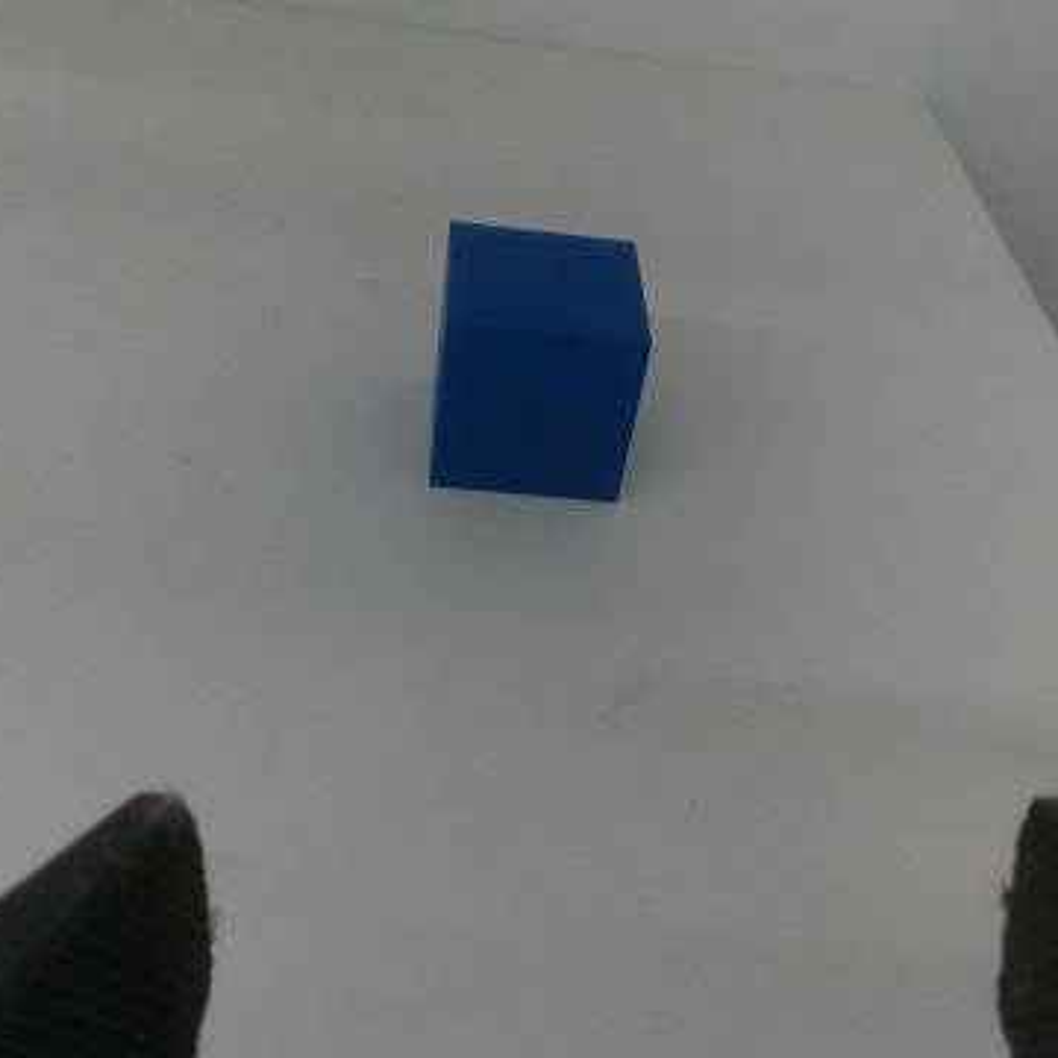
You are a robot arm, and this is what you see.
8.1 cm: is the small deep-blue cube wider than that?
No.
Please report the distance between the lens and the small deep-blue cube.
~33.2 cm.
